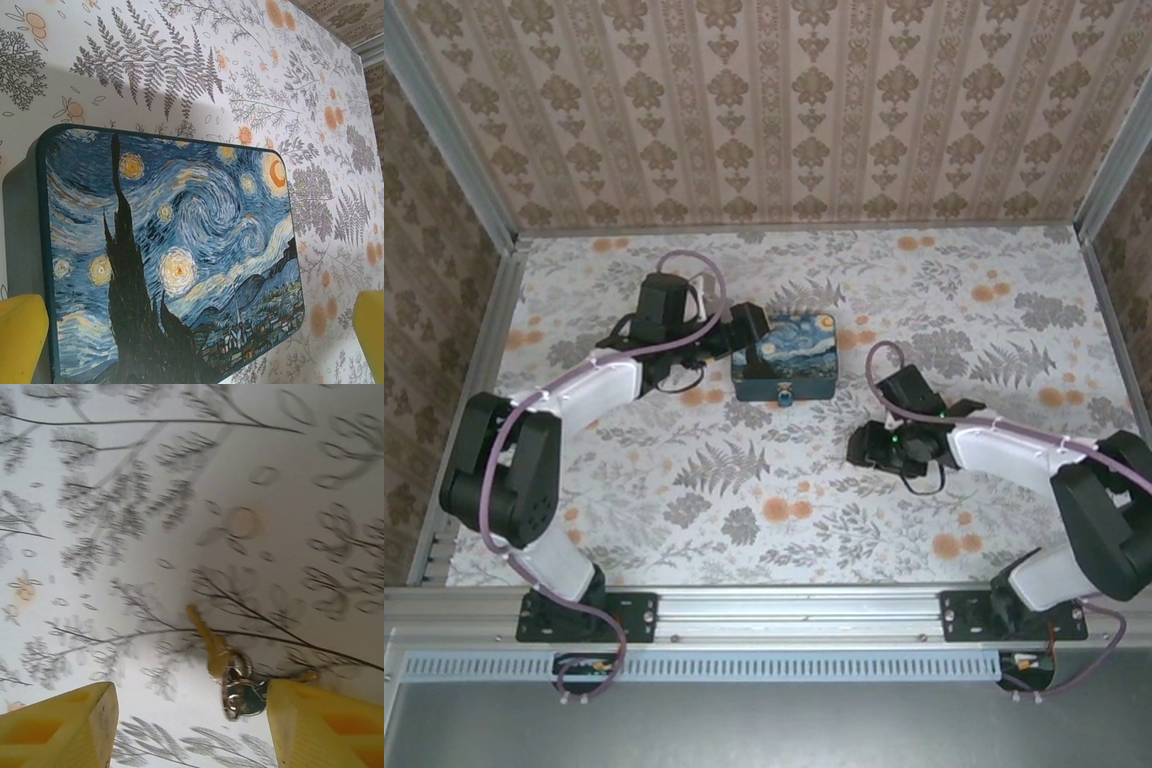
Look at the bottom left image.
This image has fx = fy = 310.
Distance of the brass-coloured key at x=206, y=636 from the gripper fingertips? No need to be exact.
roughly 0.02 m

